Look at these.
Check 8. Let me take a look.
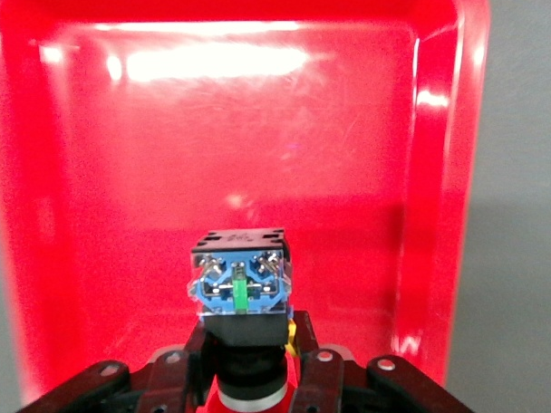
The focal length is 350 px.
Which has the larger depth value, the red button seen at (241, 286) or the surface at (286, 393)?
the surface at (286, 393)
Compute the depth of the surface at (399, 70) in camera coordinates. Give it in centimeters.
~20.0cm
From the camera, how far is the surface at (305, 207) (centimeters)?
~21.9cm
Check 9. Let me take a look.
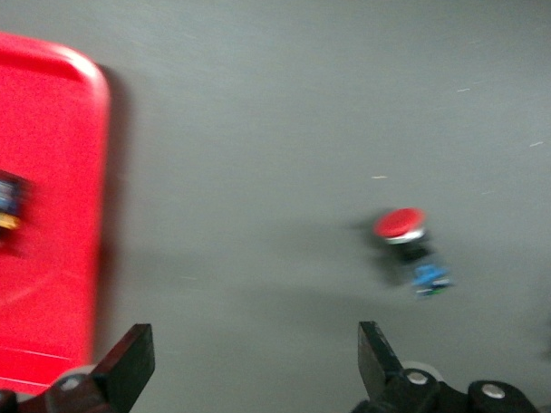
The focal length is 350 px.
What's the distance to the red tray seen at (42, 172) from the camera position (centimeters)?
~33.4cm
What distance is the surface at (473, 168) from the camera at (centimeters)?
~32.0cm
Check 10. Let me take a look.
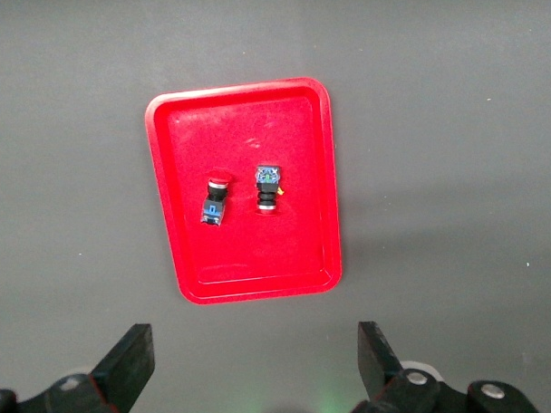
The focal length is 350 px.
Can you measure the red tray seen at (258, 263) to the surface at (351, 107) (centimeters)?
~28.8cm
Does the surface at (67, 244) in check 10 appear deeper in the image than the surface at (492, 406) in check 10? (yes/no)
yes
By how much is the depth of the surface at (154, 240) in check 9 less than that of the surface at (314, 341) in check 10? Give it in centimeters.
28.2cm
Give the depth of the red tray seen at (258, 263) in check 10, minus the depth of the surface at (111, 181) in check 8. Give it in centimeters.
36.5cm
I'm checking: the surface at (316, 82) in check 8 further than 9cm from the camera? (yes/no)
yes
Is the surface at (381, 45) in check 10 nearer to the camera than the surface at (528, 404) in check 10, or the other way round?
the surface at (528, 404) in check 10
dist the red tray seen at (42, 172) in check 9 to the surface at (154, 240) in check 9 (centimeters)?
~12.3cm
